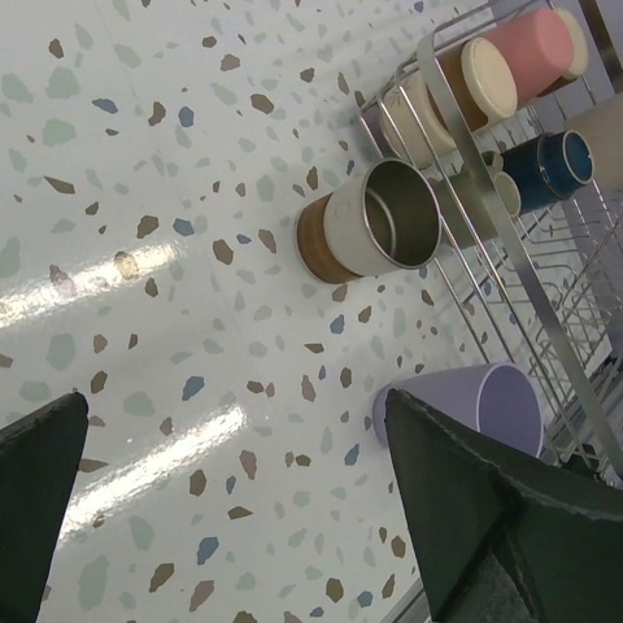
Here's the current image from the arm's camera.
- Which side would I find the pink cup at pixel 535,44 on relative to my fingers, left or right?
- right
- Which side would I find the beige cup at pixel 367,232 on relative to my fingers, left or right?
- right
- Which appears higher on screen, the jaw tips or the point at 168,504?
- the jaw tips
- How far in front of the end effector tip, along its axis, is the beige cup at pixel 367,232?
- roughly 17.3 centimetres
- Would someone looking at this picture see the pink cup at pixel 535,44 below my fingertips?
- no
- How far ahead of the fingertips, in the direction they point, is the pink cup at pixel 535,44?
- roughly 33.4 centimetres
